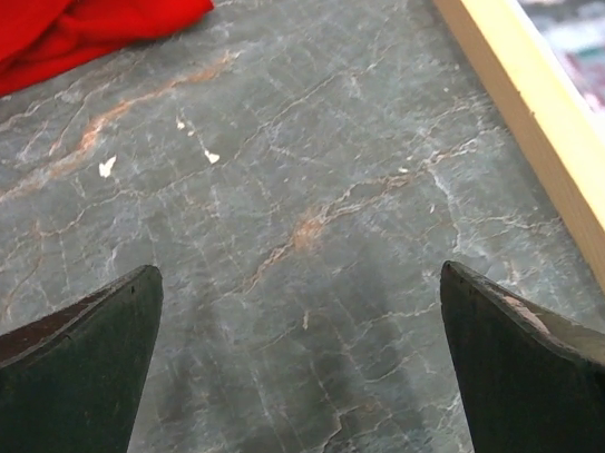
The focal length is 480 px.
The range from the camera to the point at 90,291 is 0.193 m.
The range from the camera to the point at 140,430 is 0.172 m.
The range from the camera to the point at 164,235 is 0.202 m.
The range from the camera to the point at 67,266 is 0.198 m.
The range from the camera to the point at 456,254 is 0.195 m.
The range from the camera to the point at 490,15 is 0.224 m.
